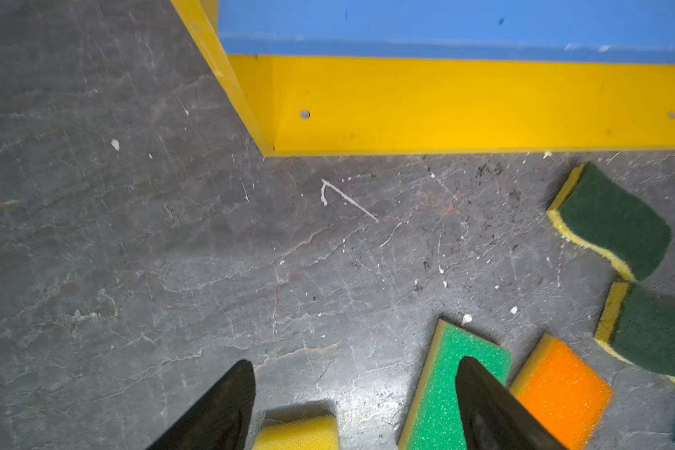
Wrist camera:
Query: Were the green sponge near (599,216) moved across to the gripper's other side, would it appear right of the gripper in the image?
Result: no
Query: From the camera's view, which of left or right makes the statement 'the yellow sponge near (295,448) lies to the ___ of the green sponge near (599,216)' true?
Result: left
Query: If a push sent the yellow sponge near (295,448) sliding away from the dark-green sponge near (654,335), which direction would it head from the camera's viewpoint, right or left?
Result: left
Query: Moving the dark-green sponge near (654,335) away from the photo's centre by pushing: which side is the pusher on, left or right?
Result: left
